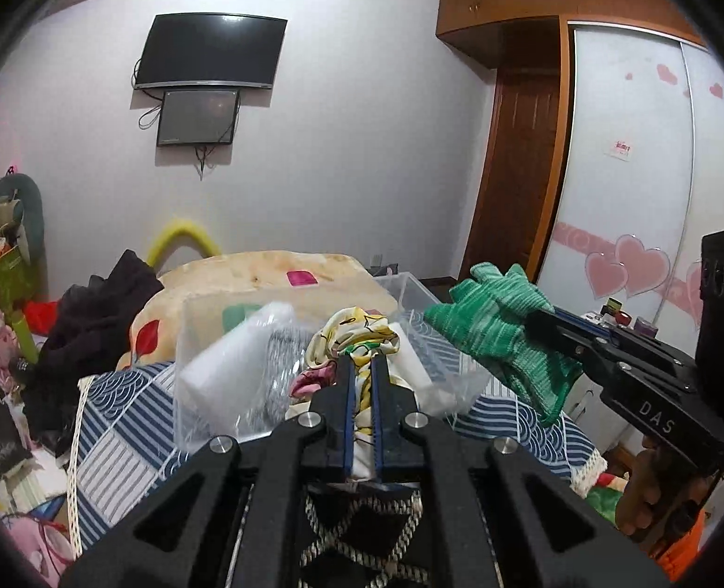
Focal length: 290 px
Could you tell me how far apart the point at x=310, y=148 and the point at x=319, y=414 really are in mm? No need to be exact. Just the number.
1630
Which of these is closer to the viewer: the point at x=402, y=108 or the point at x=611, y=290?
point at x=611, y=290
Can you tell how much farther the camera is from the point at x=542, y=142 than from the green cloth located at x=500, y=336 in mm? No need to be exact. Just the number.
1397
Locate the beige blanket and estimate the distance from the camera (mm).
x=271, y=275, 806 millimeters
need distance the point at x=572, y=397 to the yellow floral cloth located at x=359, y=338
Measure in mm. No need to be exact. Just the number.
991
